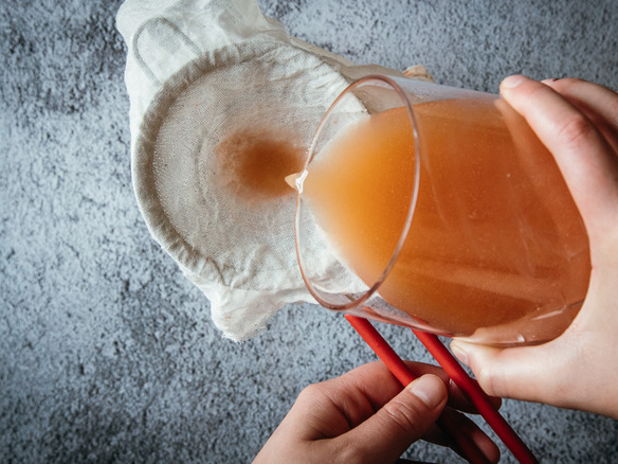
What's the depth to the glass rim?
A. 0.292 m
B. 0.142 m
C. 0.069 m
D. 0.033 m
Answer: A.
Tell me the actual length of the glass rim.
A. 0.054 m
B. 0.029 m
C. 0.100 m
Answer: C.
